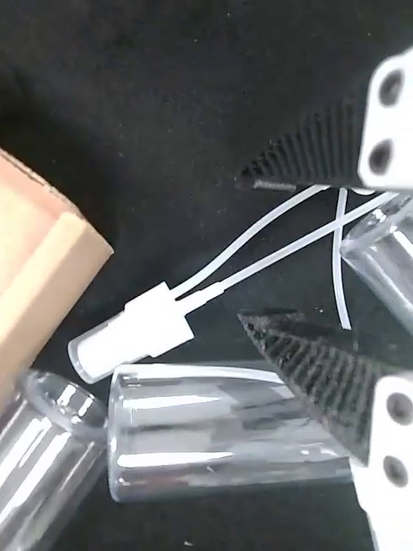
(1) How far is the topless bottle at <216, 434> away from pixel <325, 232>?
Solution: 8.8 centimeters
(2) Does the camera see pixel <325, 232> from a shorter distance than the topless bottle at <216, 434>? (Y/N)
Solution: N
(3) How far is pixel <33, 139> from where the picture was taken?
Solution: 14.9 centimeters
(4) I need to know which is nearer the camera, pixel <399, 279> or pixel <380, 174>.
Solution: pixel <380, 174>
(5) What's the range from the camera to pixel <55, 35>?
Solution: 15.3 centimeters
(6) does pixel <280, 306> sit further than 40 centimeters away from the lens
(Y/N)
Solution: N
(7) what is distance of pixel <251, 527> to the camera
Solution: 14.6 centimeters
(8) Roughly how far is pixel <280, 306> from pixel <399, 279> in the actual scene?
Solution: 4.8 centimeters
